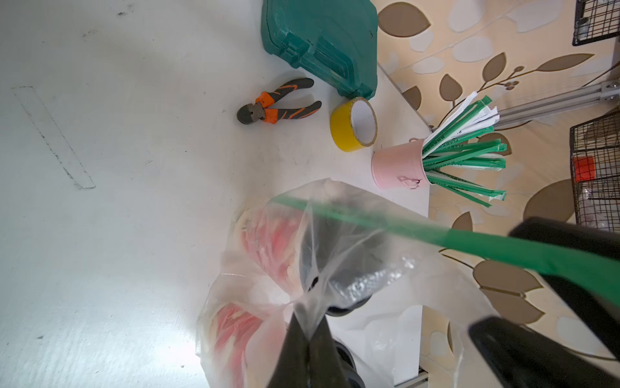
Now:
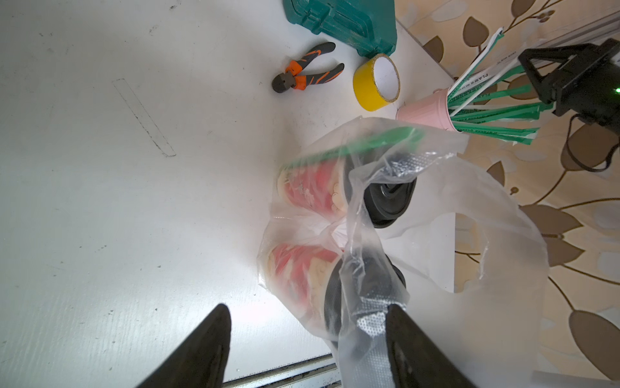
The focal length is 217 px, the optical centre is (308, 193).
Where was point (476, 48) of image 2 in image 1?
[450, 103]
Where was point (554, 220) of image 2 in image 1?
[517, 278]
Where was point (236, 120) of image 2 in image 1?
[187, 150]
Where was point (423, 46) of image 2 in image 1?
[403, 93]
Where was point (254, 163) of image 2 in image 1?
[204, 201]
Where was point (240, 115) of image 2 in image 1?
[192, 145]
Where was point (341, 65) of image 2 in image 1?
[318, 103]
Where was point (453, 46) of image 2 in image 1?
[430, 97]
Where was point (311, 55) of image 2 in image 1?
[285, 88]
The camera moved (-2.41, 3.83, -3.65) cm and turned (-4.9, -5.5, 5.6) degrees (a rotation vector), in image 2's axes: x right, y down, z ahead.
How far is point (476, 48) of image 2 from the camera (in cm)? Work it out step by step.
Match in image 1: (450, 103)
Lens distortion: small, but non-square pixels can throw off triangulation
Depth by eye ≈ 62.1 cm
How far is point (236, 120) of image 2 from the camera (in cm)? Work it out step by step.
Match in image 1: (187, 150)
Lens distortion: small
Without the rotation = (187, 150) rotated by (4.9, 5.5, -5.6) degrees = (207, 144)
Shift in x = 207 − 236 = -29 px
Pixels from centre = 207 − 308 = -101 px
Depth = (focal length × move right − pixels from centre × move ahead) / shift = (217 × (-2.41) − (-101) × (-3.65)) / (-29) = (-522.97 − 368.65) / (-29) = -891.62 / (-29) = 30.7 cm
